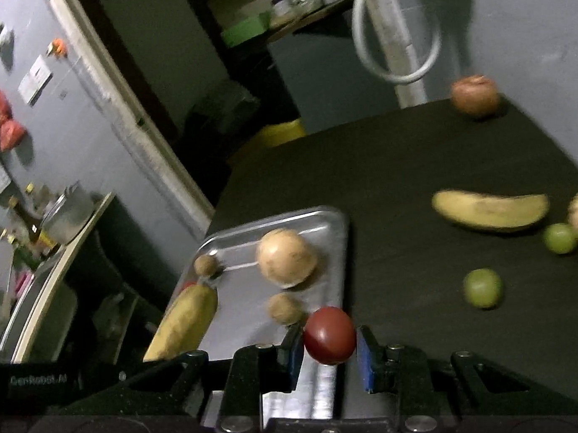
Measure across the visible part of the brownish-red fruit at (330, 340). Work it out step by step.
Physical size ~ 3.0 cm
Endpoints: (330, 306), (330, 364)
Size in the image = 364 - 306 = 58 px
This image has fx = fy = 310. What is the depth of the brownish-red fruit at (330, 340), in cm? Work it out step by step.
Distance = focal length * physical size / size in the image = 310 * 3.0 / 58 = 16.0 cm
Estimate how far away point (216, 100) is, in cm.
153.3
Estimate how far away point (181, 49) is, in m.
1.43
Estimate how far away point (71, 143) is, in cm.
71.8
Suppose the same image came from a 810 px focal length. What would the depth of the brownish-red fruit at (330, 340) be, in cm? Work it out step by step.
Distance = focal length * physical size / size in the image = 810 * 3.0 / 58 = 41.9 cm
